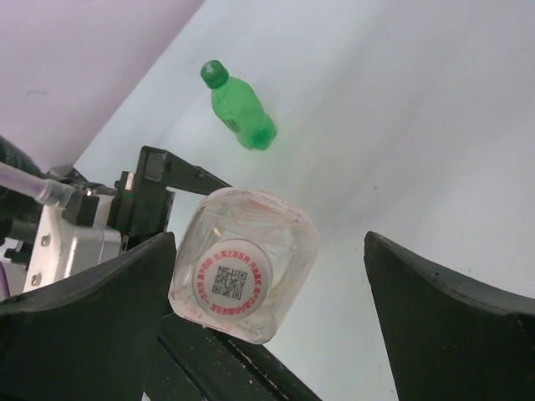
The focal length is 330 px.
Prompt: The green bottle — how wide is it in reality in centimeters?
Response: Around 6.1 centimetres, I'd say.

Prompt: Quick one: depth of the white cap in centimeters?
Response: 13.3 centimetres from the camera.

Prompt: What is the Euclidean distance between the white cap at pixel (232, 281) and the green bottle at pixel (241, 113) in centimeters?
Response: Roughly 34.2 centimetres in a straight line.

